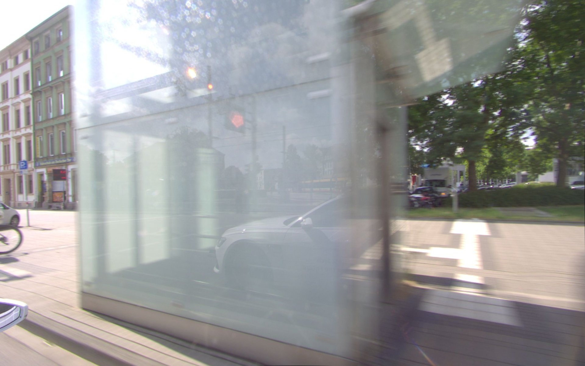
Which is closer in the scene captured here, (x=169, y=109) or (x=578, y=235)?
(x=169, y=109)

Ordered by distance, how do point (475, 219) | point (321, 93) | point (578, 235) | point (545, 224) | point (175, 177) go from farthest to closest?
point (475, 219)
point (545, 224)
point (578, 235)
point (175, 177)
point (321, 93)

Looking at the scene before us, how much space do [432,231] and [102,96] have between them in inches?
347

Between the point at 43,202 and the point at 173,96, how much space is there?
1467 inches

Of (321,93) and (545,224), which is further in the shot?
(545,224)

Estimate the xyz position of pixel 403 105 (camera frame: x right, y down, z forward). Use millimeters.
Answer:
(1554, -1121, 4210)

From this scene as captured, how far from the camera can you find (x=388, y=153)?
376cm

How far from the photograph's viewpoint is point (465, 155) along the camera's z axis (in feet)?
41.9

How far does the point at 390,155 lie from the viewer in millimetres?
3734

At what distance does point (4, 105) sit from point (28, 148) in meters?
8.12

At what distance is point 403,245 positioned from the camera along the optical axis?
24.3ft

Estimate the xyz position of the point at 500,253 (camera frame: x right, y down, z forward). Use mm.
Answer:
(4428, 1329, 6372)

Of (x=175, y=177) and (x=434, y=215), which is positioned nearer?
(x=175, y=177)

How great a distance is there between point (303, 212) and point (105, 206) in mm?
2452

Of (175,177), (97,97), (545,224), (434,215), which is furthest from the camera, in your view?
(434,215)

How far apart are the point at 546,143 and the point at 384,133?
1313 inches

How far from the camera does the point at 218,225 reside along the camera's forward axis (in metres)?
2.57

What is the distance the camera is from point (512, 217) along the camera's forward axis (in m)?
11.1

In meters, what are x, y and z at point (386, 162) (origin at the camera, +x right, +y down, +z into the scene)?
(1.18, -0.32, 3.78)

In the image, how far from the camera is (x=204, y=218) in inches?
104

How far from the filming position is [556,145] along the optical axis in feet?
84.1

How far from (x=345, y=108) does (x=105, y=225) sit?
9.69 feet

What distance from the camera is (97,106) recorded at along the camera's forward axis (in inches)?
133
